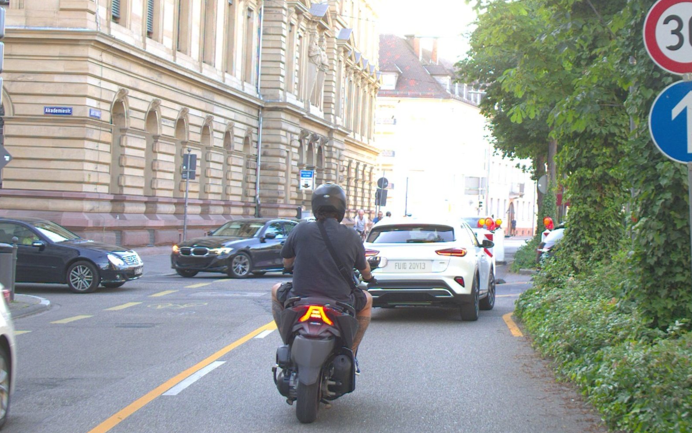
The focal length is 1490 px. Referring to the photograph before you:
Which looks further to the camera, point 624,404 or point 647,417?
point 624,404

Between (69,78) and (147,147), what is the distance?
4742 mm

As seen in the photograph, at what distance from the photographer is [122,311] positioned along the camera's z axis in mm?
23267

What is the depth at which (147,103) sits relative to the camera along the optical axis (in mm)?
41442

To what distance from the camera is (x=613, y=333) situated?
45.0ft

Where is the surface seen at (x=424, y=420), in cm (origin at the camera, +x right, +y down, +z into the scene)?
(57, 146, 1077)

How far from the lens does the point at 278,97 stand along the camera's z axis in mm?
58514

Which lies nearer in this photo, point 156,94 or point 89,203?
point 89,203

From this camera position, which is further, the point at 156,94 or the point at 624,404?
the point at 156,94

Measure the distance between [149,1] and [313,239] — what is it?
3235cm

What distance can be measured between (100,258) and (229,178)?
2421 centimetres

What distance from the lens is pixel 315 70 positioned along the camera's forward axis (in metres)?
66.2

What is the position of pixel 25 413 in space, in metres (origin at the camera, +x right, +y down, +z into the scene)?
(-2.29, 1.40, 10.66)

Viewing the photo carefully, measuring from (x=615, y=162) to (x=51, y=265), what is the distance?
40.5 ft

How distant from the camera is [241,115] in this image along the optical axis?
53527 mm

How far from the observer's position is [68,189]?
3740 centimetres

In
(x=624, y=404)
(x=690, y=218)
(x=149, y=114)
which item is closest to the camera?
(x=624, y=404)

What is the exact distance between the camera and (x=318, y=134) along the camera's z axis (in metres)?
65.2

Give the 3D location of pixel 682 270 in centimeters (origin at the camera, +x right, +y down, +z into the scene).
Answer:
(259, 41, 1148)

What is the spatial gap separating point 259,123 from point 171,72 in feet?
43.4

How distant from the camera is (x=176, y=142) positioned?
4469cm

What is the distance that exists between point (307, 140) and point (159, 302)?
36355mm

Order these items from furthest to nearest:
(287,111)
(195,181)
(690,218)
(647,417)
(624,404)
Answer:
1. (287,111)
2. (195,181)
3. (690,218)
4. (624,404)
5. (647,417)
